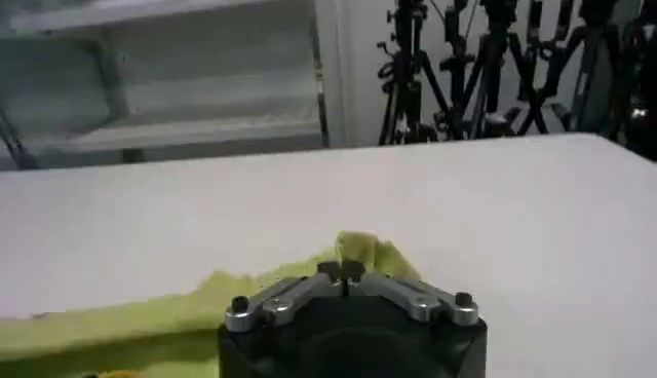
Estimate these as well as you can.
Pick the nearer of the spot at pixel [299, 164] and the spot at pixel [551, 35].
The spot at pixel [299, 164]
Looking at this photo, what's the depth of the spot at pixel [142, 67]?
Roughly 134.6 cm
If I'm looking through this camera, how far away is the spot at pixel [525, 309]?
Roughly 23.8 cm
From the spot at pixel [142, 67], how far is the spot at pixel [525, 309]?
Roughly 154.3 cm
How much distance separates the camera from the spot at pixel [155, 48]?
Roughly 130.9 cm
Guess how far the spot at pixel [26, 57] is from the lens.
Roughly 105.5 cm
